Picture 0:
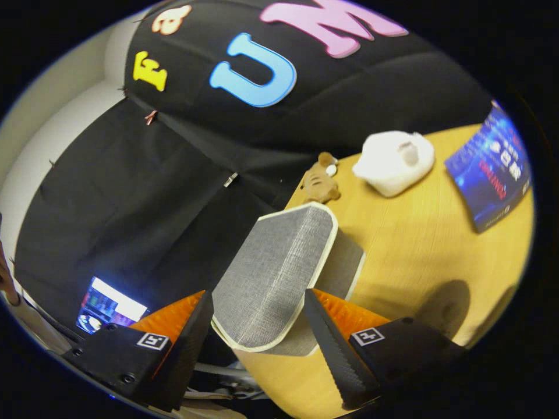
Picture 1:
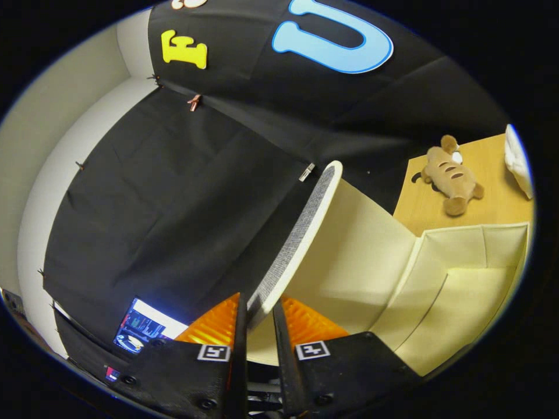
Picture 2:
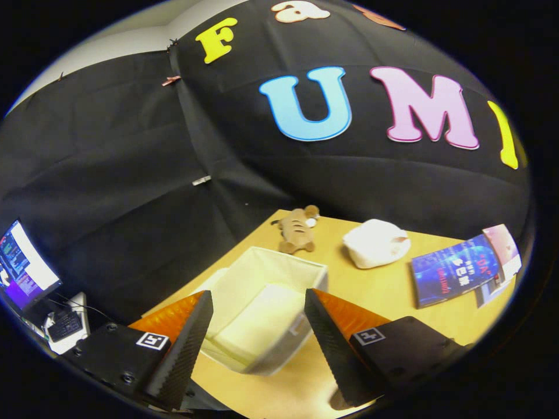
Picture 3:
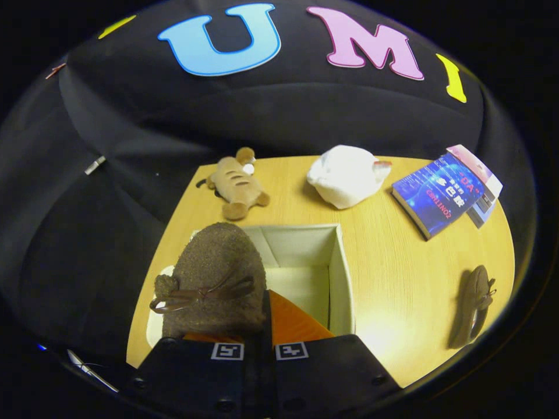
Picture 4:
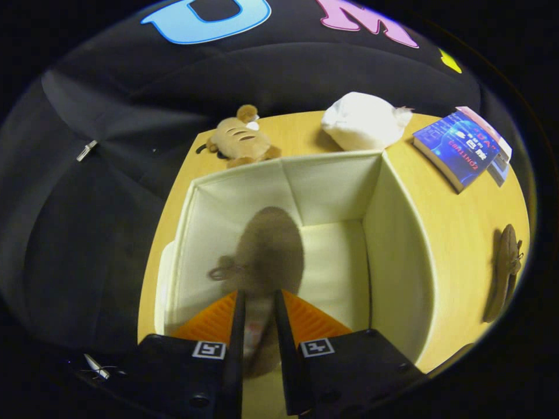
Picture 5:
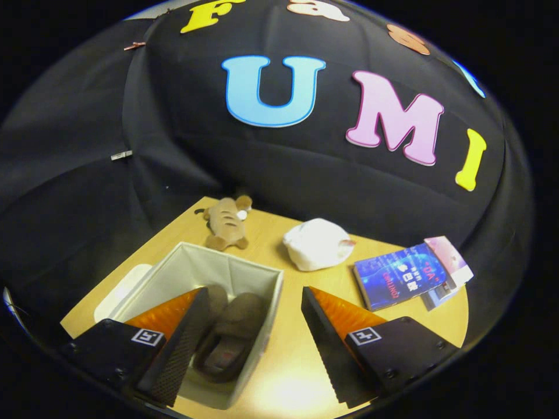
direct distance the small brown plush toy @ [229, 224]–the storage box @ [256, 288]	26.4 centimetres
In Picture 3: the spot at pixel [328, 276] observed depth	31.4 centimetres
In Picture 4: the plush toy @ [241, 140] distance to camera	36.8 centimetres
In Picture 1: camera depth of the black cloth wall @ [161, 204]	79.0 centimetres
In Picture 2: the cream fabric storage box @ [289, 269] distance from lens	40.4 centimetres
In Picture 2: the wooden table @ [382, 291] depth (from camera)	39.0 centimetres
